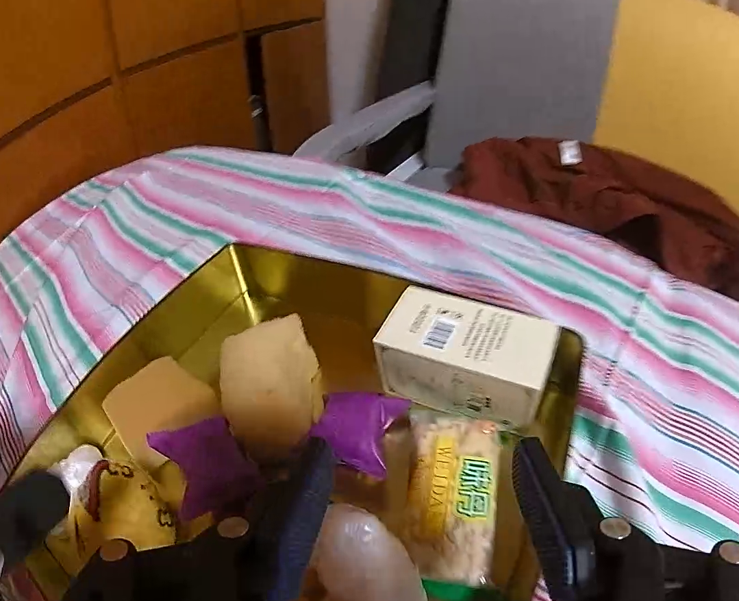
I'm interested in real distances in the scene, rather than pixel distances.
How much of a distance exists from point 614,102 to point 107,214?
89.3cm

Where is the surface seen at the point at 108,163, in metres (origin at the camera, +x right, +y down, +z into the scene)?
(-0.562, -0.298, 0.739)

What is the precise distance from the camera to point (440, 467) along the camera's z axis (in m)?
0.189

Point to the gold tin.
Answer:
[569, 376]

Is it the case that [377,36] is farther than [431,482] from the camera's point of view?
Yes

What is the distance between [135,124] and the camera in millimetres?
762

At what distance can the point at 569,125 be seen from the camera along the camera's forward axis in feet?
2.421

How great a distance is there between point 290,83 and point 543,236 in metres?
1.037

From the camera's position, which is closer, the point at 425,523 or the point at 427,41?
the point at 425,523

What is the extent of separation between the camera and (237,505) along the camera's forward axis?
0.606 ft

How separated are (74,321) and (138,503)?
0.256m

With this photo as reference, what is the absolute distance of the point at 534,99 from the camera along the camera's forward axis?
2.480 ft

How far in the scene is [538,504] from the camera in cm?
7.9

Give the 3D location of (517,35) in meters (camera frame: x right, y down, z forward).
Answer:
(0.288, -0.566, 0.719)

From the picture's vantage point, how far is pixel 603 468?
19.5cm

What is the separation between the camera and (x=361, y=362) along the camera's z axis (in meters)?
0.275

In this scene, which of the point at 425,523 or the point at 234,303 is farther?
the point at 234,303

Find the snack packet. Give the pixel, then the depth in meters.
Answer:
[456, 506], 0.174 meters

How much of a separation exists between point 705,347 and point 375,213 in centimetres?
32.7
